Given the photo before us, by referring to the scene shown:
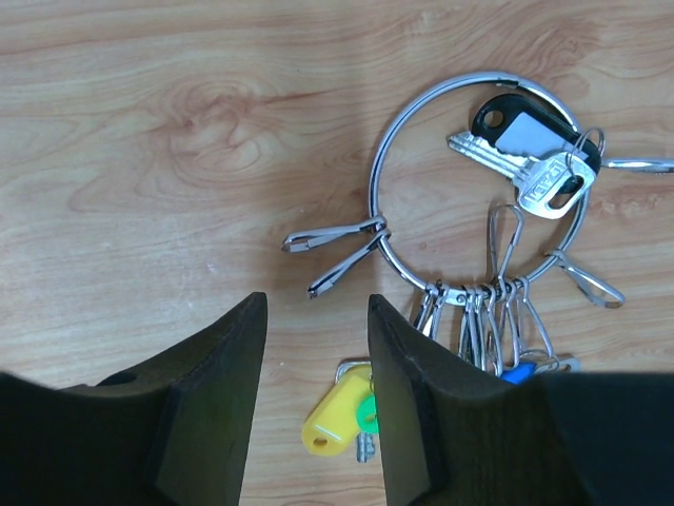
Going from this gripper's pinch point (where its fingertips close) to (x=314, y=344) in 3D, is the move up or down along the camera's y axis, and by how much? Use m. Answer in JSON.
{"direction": "down", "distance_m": 0.019}

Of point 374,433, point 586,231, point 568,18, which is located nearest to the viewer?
point 568,18

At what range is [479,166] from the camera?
15.1 cm

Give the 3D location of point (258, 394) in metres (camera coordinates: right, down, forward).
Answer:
(-0.032, 0.061, 0.173)

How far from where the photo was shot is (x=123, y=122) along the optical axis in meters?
0.139

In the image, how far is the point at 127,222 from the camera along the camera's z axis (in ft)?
0.488

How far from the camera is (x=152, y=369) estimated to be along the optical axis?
0.261 ft

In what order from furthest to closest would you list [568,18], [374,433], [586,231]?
[374,433] > [586,231] > [568,18]

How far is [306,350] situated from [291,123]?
8.9cm

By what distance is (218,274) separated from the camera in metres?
0.157

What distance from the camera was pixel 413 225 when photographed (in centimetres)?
15.6

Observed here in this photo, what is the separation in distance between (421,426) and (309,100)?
4.47 inches

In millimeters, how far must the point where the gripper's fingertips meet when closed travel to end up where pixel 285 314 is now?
20

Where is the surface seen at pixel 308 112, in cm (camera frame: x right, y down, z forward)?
(-0.9, -4.8, 14.2)

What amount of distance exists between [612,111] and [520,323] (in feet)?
0.287

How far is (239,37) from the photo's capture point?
0.134 m

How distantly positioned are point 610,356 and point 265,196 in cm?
16.4

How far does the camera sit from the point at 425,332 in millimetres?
164

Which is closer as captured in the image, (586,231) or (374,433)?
(586,231)

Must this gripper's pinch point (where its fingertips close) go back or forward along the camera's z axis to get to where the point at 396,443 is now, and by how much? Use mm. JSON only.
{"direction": "back", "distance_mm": 65}

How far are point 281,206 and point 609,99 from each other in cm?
12.5

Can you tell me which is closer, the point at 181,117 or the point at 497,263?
the point at 181,117

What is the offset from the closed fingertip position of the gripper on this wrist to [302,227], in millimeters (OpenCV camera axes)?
(-5, -28, 5)

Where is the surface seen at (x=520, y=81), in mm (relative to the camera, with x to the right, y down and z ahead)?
(64, -58, 140)

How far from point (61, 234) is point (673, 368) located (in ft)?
0.860

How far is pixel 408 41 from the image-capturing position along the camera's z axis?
0.451ft

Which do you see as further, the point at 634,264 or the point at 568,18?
the point at 634,264
